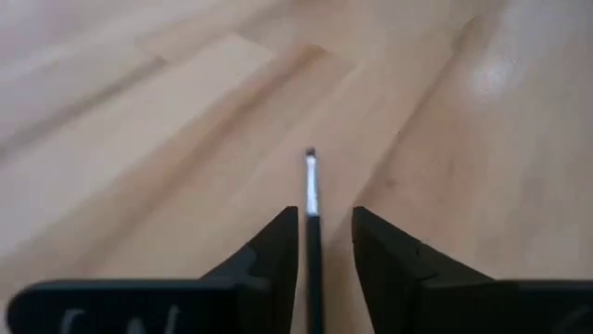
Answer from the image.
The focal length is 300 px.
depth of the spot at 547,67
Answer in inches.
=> approx. 9 in
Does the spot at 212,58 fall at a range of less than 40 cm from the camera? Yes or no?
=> yes
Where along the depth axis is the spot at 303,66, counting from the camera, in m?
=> approx. 0.19 m
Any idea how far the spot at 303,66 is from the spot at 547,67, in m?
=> approx. 0.20 m
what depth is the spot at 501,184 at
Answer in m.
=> approx. 0.16 m
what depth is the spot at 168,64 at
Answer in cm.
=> approx. 18 cm
